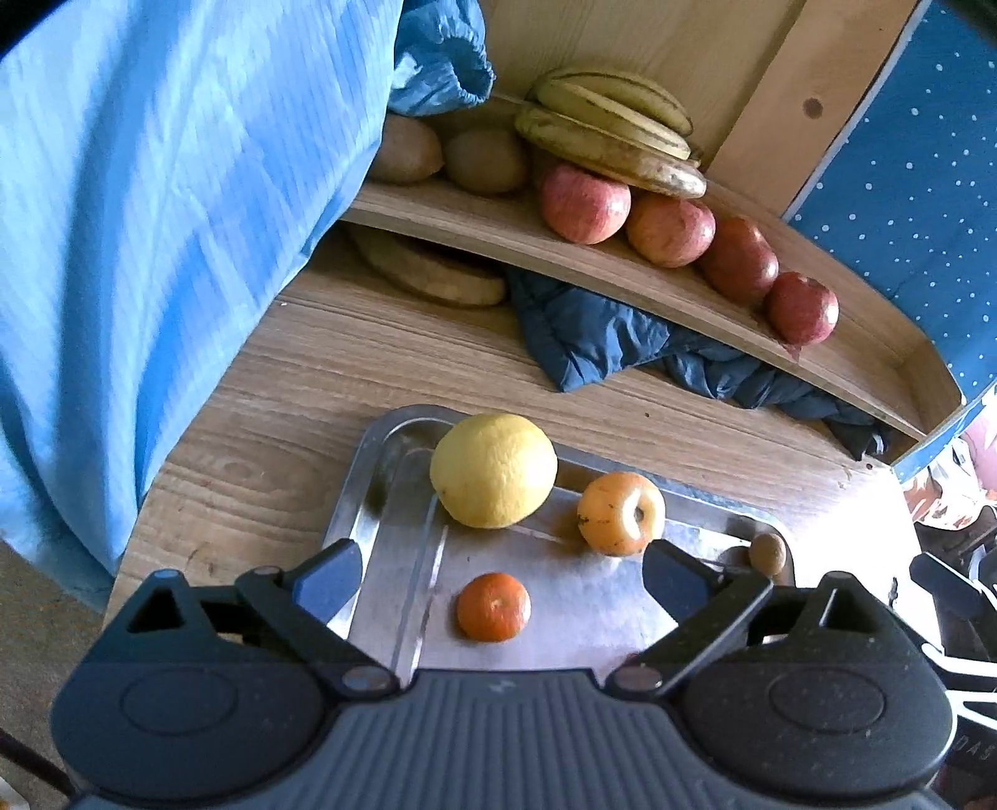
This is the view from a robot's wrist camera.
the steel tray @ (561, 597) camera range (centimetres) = 22.2
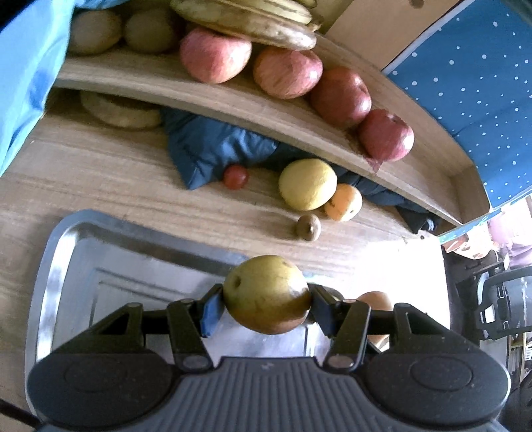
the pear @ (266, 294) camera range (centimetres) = 11.8
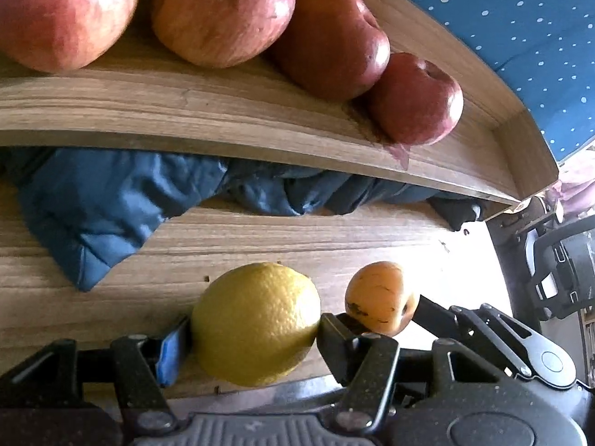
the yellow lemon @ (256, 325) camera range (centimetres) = 12.1
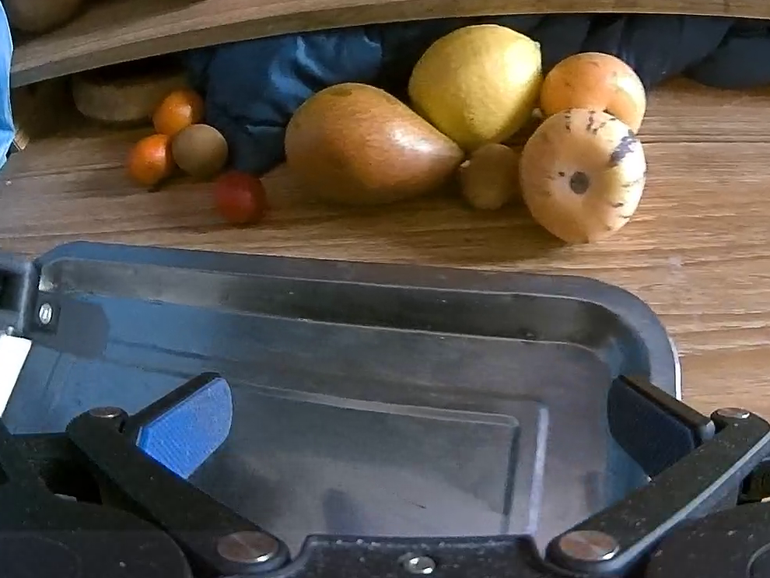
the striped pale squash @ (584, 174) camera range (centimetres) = 20.5
